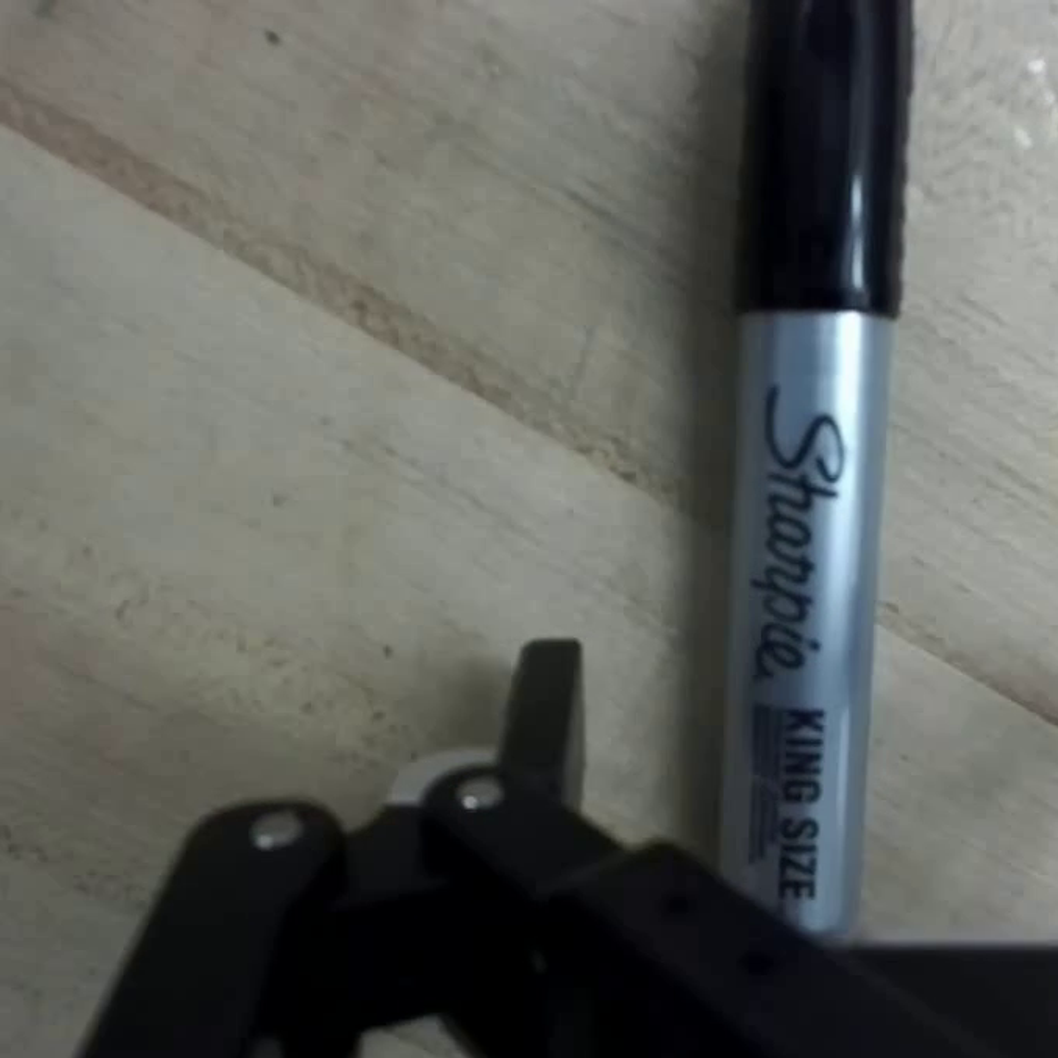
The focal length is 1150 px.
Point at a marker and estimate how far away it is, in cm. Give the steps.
Location: (780, 552)
Opposite edges: (737, 462), (882, 468)
Size in pixels = √((882 - 737)² + (468 - 462)²) = 145 px
Actual size ≈ 1.9 cm
Distance = focal length × actual size / size in pixels = 1150 × 1.9 / 145 = 15.1 cm
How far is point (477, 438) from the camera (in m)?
0.164
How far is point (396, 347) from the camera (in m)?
0.162
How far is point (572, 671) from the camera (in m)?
0.145
